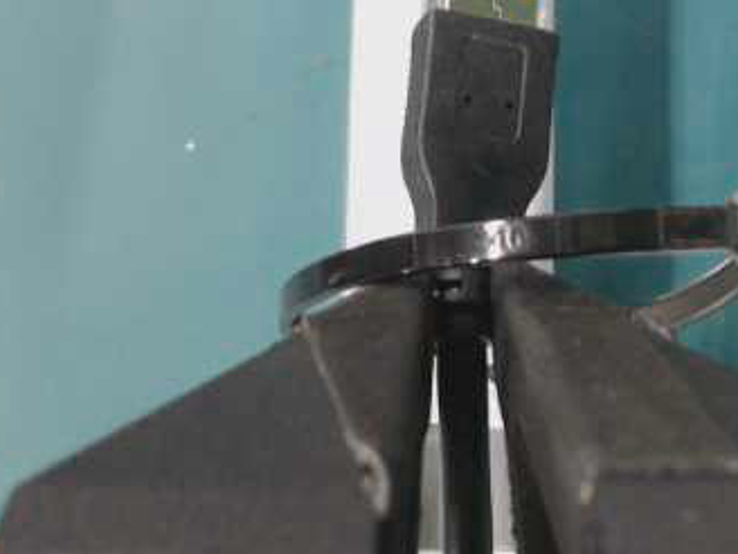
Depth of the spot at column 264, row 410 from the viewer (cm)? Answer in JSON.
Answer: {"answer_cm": 9.8}
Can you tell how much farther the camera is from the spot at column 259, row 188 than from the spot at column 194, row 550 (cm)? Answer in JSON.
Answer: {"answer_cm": 17.2}
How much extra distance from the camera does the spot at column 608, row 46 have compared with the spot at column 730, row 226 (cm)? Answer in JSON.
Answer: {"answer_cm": 9.9}
